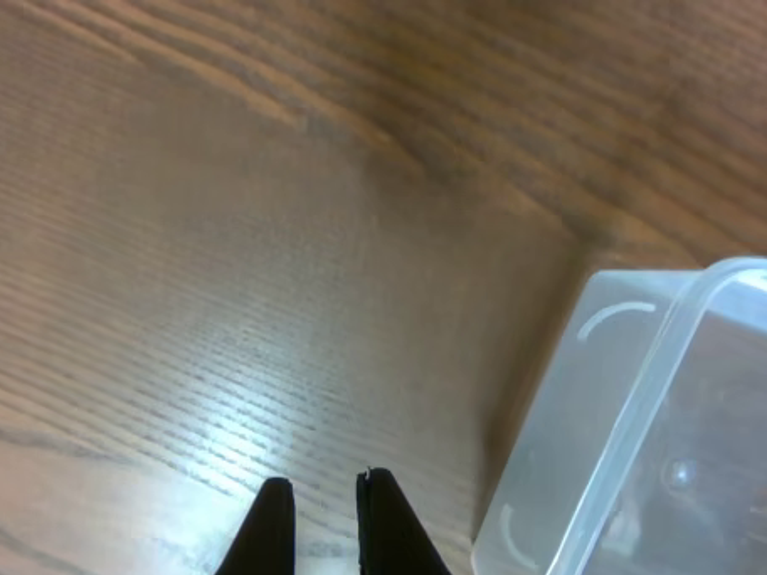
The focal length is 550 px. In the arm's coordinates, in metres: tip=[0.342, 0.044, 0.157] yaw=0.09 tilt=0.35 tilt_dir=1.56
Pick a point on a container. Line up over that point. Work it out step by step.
Container: at (692, 488)
Spot straight below the gripper: (336, 335)
Error right in the image ≈ 0.181 m
Error up in the image ≈ -0.078 m
Image right, in the arm's axes = (cos(yaw), sin(yaw)) = (cos(0.09), sin(0.09)) = (0.996, 0.090)
Image up, in the arm's axes = (-sin(yaw), cos(yaw)) = (-0.090, 0.996)
Move = error right * image right + error up * image up = 0.181 * (0.996, 0.090) + (-0.078) * (-0.090, 0.996) = (0.187, -0.061) m
Goal = tip + move = (0.342, 0.044) + (0.187, -0.061) = (0.529, -0.017) m
Distance to move = sqrt(0.187^2 + (-0.061)^2) = 0.197 m
Lined up before the move (within 0.02 m)? 0.197 >= 0.02, so no
